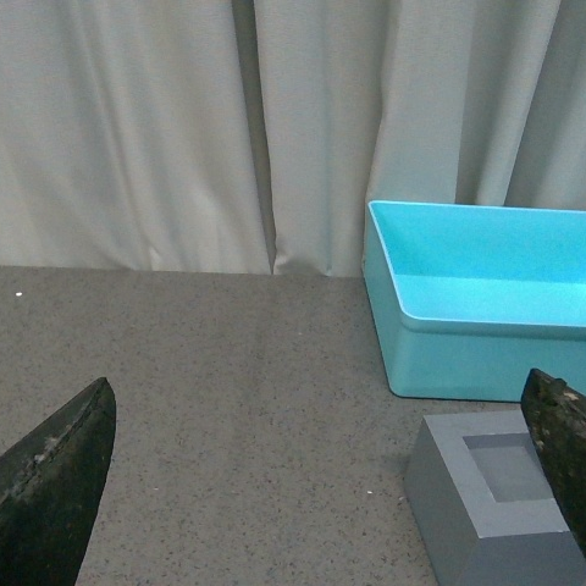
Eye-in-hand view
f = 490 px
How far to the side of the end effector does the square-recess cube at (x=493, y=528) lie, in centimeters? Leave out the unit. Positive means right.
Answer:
+11.9
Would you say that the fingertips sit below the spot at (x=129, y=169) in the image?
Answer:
yes
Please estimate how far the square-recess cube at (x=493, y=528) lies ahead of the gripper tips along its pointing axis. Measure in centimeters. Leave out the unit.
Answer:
9.4
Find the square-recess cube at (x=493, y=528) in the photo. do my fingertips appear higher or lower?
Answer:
higher
